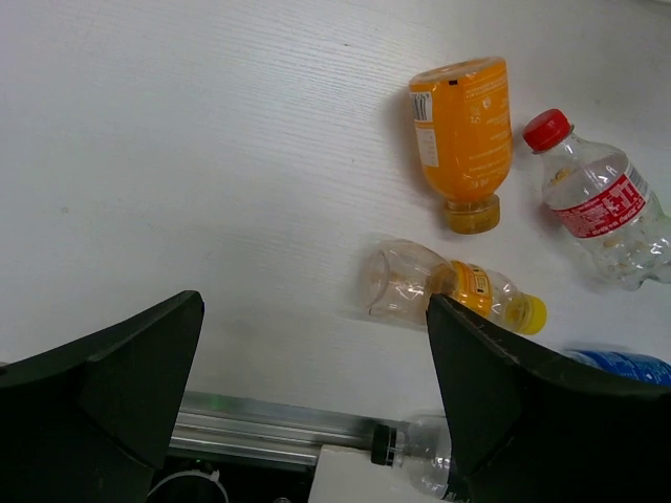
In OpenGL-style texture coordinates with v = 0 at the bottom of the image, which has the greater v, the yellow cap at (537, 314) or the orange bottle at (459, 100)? the orange bottle
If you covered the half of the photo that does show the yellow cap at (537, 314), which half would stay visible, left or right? left
